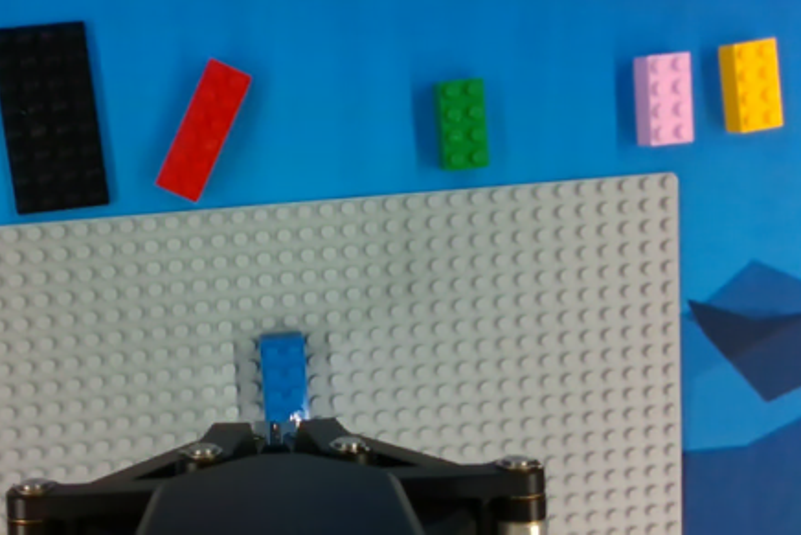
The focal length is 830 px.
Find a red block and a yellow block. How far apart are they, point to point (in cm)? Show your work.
Red block: at (223, 87), depth ≈ 28.6 cm
Yellow block: at (748, 59), depth ≈ 30.2 cm
Difference across the image ≈ 19.0 cm
Depth difference = 30.2 - 28.6 = 1.6 cm
Total distance = √(difference across the image² + depth difference²) = √(19.0² + 1.6²) = 19.1 cm
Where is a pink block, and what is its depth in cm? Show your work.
Location: (658, 68)
Opposite edges: (662, 56), (665, 144)
Span in pixels = √((665 - 662)² + (144 - 56)²) = 88 px
Physical span ≈ 3.1 cm
Distance from the camera = focal length · physical span / span in pixels = 830 · 3.1 / 88 = 29.2 cm
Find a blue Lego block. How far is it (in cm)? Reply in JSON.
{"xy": [283, 344], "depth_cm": 29.9}
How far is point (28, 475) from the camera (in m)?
0.303
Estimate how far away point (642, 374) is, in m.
0.318
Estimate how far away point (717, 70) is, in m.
0.310
